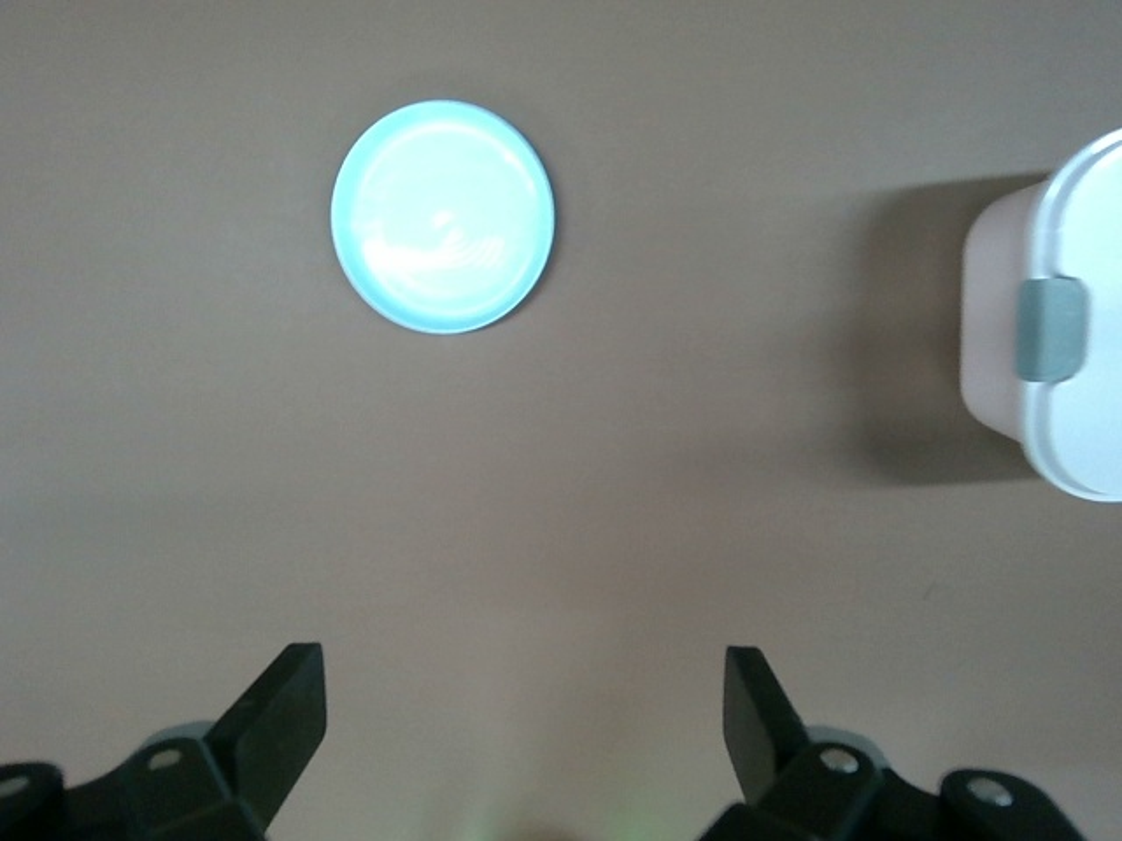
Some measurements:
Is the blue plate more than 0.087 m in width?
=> yes
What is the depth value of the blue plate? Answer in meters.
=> around 0.570 m
